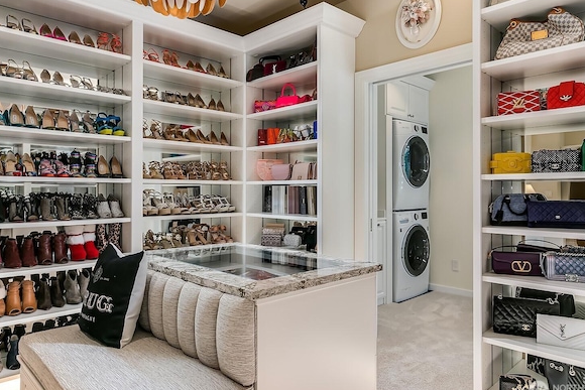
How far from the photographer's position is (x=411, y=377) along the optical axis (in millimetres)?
2664

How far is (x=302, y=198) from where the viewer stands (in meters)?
3.60

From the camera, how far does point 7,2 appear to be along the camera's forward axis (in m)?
2.85

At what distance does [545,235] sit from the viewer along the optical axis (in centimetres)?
211

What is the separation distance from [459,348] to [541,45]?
2202 mm

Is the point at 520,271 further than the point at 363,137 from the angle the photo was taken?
No

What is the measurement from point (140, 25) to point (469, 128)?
348cm

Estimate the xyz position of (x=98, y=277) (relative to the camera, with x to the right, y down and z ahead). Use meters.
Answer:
(-0.91, 0.39, 1.96)

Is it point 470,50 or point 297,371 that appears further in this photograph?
point 470,50

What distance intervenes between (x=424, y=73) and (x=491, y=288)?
5.29 ft

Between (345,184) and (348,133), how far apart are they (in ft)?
1.42

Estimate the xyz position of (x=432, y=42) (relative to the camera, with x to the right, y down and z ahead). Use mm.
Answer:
(1016, -1107, 2979)

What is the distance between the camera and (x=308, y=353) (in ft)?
5.37

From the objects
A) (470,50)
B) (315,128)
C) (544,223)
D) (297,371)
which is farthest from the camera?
(315,128)

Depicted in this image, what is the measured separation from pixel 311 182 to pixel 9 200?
2.14 metres

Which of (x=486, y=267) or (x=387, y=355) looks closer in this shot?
(x=486, y=267)

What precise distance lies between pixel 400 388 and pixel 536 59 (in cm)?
201

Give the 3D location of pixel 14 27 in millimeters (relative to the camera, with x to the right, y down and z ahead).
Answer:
(-1858, -1120, 2788)

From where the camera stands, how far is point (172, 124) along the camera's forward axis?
12.6 feet

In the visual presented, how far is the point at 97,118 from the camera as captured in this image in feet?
10.6

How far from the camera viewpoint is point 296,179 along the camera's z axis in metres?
3.57

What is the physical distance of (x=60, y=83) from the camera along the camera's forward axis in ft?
10.0

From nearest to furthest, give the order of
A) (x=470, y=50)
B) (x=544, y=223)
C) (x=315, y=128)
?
(x=544, y=223) → (x=470, y=50) → (x=315, y=128)
